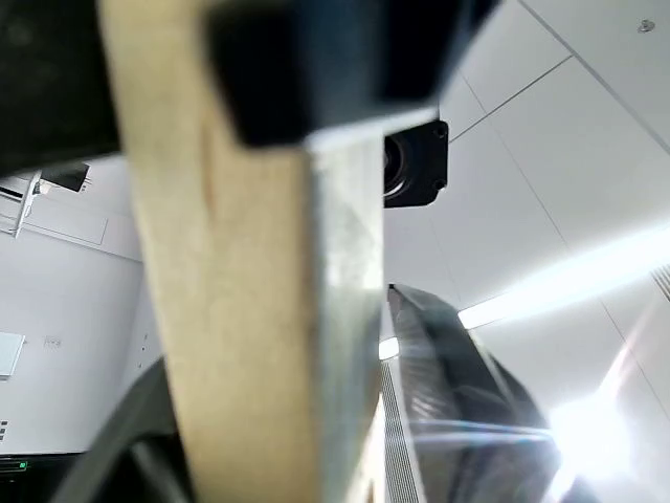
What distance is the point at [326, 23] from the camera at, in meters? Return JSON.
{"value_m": 0.035}
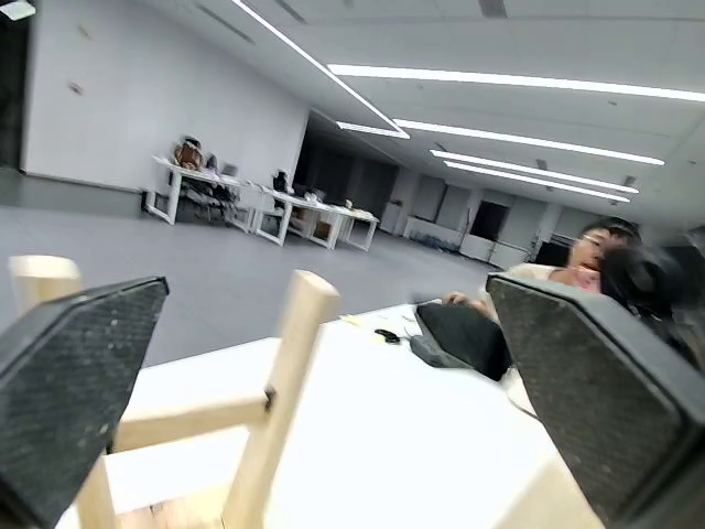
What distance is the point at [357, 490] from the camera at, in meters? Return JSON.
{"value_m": 0.376}
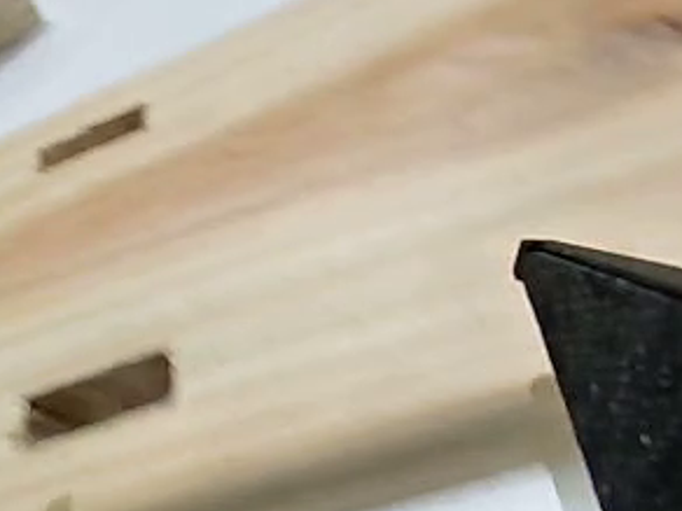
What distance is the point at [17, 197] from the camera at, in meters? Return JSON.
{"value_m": 0.191}
